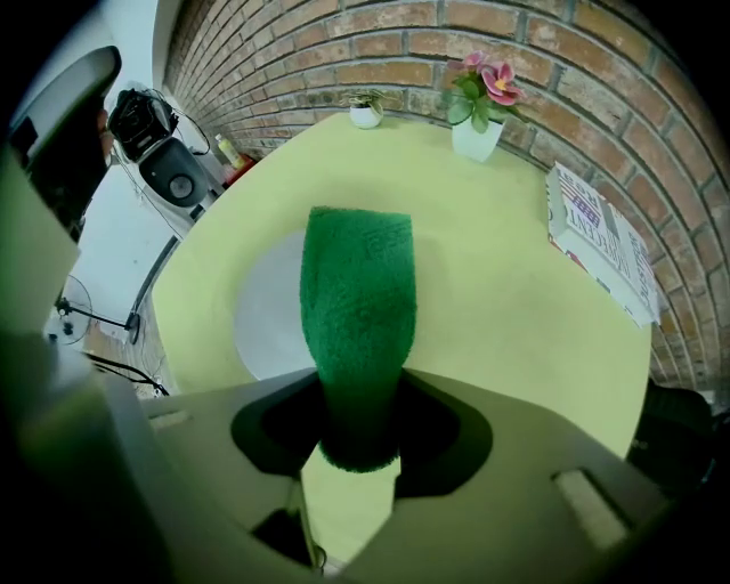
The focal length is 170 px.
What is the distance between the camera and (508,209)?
0.542 feet

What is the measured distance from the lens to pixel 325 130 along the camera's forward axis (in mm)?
291

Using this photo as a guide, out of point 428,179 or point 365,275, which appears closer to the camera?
point 365,275

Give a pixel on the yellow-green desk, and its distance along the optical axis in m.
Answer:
(512,307), 0.129 m

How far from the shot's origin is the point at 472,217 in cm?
16.6

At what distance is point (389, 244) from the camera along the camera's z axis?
0.237ft

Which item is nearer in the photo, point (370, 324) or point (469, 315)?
point (370, 324)

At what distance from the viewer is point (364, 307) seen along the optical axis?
71 millimetres

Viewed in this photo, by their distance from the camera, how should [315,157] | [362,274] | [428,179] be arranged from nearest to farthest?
[362,274], [428,179], [315,157]

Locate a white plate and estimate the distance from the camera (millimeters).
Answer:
(264, 324), 148 millimeters

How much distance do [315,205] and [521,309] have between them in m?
0.252

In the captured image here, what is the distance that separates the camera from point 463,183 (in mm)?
187

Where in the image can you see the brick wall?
(330,47)

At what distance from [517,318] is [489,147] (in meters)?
0.231

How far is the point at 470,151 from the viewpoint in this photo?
191mm

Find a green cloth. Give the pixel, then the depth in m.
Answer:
(356, 295), 0.070 m

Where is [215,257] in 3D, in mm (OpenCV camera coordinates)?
(-213, -42, 199)

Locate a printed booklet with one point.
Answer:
[598,241]

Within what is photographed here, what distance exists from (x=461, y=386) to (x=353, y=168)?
27.3 centimetres

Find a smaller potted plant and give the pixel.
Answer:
[366, 111]

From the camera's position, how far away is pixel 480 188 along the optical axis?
18.1 centimetres

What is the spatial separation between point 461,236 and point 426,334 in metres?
0.106

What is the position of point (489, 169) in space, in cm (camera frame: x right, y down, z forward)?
(18.7, -17.5, 19.3)
